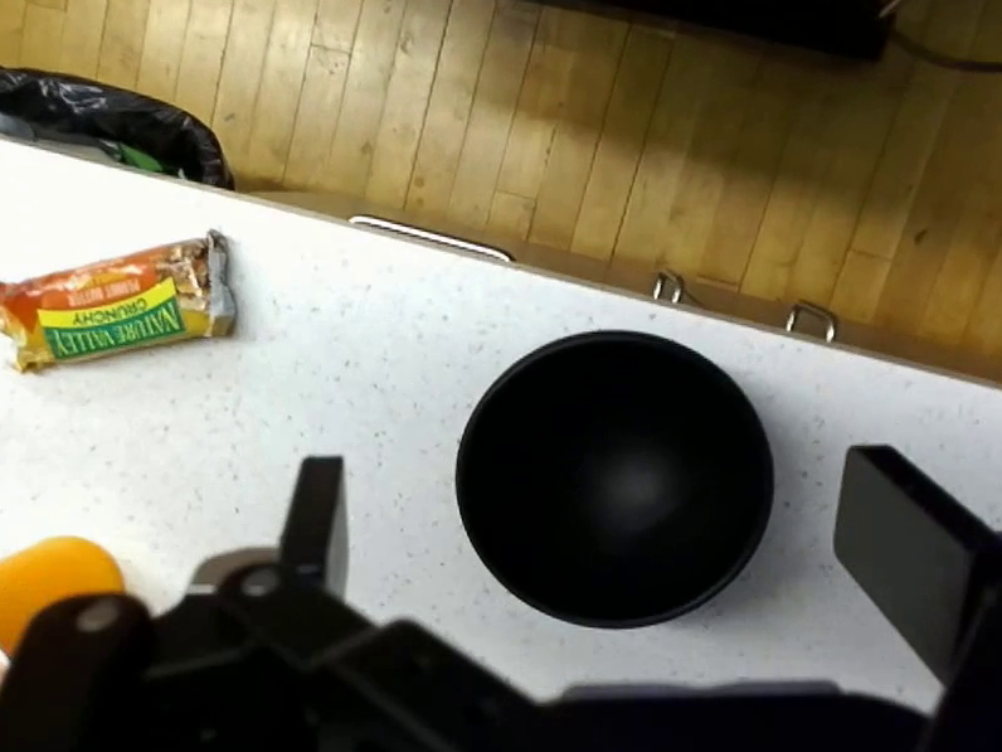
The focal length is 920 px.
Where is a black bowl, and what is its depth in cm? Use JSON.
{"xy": [616, 474], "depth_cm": 42.1}
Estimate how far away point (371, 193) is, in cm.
135.0
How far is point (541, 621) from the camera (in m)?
0.443
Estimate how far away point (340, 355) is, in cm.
43.3
